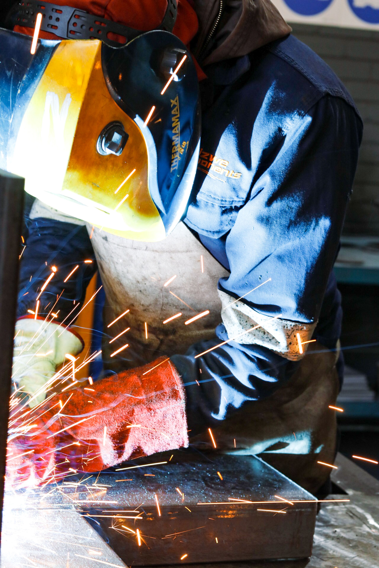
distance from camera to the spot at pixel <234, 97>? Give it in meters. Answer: About 1.108 m from the camera.
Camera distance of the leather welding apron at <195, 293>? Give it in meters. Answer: About 1.292 m from the camera.
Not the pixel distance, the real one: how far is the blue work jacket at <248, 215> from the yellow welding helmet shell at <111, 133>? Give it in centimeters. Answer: I'd say 21.8 cm.
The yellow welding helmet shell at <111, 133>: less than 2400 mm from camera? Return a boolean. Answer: True
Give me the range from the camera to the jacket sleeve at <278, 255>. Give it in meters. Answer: 1.091 m, roughly.
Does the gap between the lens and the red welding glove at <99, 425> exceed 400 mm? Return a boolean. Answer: True
